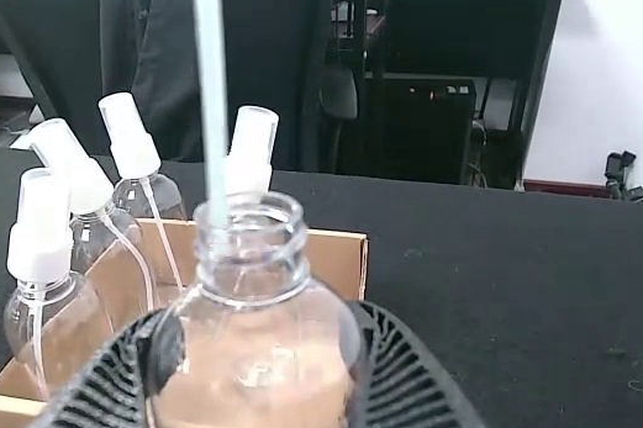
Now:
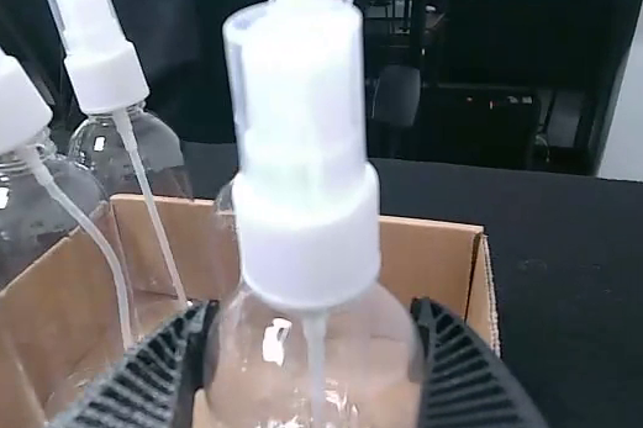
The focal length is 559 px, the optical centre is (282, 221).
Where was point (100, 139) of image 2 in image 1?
[132, 192]
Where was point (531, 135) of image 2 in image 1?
[468, 122]
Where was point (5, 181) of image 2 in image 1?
[88, 227]
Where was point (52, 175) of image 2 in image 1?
[112, 221]
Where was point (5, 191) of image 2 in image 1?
[87, 231]
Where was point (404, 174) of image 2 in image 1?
[333, 187]
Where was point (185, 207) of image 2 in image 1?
[183, 226]
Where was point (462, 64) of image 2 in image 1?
[404, 60]
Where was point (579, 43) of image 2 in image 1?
[508, 39]
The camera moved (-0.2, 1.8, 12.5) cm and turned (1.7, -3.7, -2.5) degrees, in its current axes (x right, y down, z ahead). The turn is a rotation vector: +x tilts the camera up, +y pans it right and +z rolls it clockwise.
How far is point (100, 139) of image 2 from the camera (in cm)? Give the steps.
Same point in image 1: (132, 192)
Lens distortion: small
Corrected for the turn = (132, 192) rotated by (-1.7, 3.7, 2.5) degrees = (171, 203)
Parallax in x = 171 - 100 = 71 px
Pixels from centre = 171 - 282 = -111 px
Depth = (focal length * move right - pixels from centre * move ahead) / parallax = (559 * (-0.2) - (-111) * 12.5) / 71 = (-111.8 - (-1387.5)) / 71 = 1275.7 / 71 = 18.0 cm
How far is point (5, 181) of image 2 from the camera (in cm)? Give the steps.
Same point in image 1: (88, 227)
Lens distortion: small
Corrected for the turn = (88, 227) rotated by (-1.7, 3.7, 2.5) degrees = (127, 236)
Parallax in x = 127 - 5 = 122 px
Pixels from centre = 127 - 282 = -155 px
Depth = (focal length * move right - pixels from centre * move ahead) / parallax = (559 * (-0.2) - (-155) * 12.5) / 122 = (-111.8 - (-1937.5)) / 122 = 1825.7 / 122 = 15.0 cm
